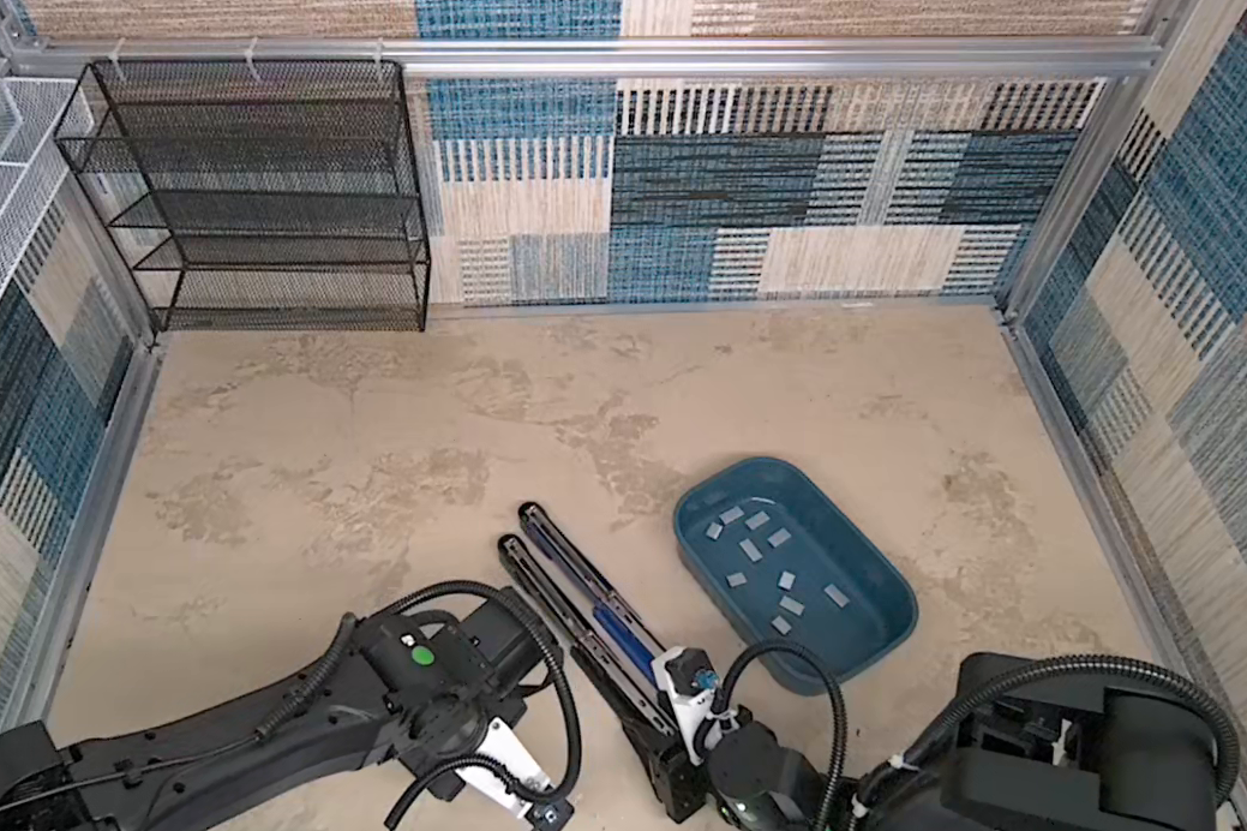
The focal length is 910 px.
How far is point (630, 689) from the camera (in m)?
0.877
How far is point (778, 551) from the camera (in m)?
0.995
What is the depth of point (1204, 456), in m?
0.929
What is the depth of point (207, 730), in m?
0.493
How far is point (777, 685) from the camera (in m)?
0.892
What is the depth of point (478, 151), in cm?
109.3
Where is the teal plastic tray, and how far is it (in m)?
(784, 557), 0.993 m
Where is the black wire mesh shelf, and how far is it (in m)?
(243, 195), 1.123 m
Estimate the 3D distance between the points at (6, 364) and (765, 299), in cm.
93.6
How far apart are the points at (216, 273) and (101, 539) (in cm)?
37.6
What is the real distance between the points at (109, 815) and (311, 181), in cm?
82.9
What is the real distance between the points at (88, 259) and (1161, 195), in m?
1.246
